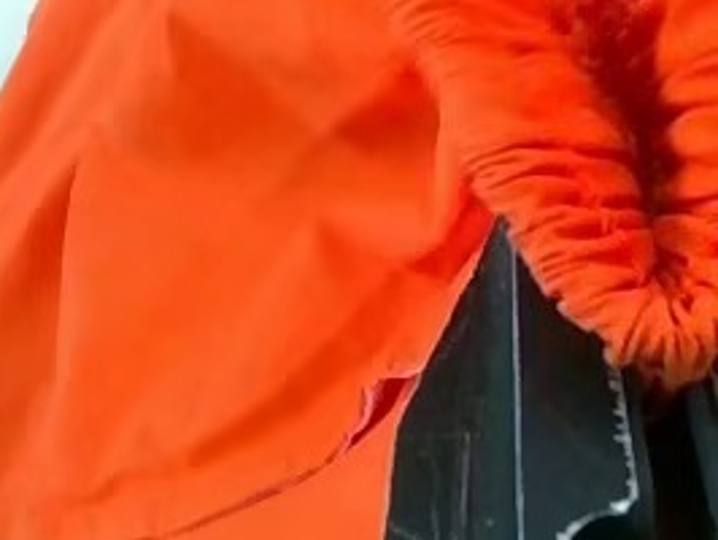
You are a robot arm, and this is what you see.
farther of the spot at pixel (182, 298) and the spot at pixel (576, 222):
the spot at pixel (182, 298)
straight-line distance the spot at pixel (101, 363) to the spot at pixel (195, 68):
69 millimeters
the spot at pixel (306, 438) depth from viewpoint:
201 millimeters
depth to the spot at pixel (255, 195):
227 millimeters
